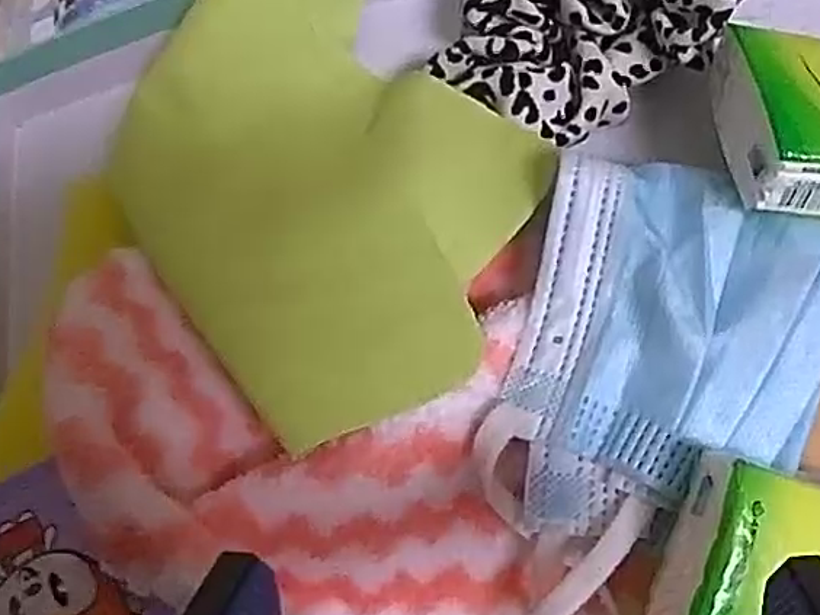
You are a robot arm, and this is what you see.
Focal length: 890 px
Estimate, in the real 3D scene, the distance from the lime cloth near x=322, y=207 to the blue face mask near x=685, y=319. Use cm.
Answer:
8.1 cm.
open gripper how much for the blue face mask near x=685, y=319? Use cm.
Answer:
6.3 cm.
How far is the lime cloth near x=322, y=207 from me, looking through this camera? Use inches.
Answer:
7.4 in.
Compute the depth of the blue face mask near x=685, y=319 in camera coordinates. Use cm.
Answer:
18.0 cm.
